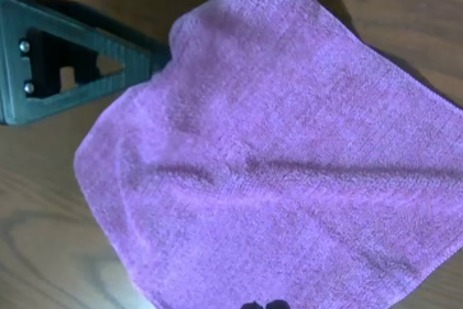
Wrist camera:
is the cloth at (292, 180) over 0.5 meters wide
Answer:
No.
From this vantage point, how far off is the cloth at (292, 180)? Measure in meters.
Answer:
0.337
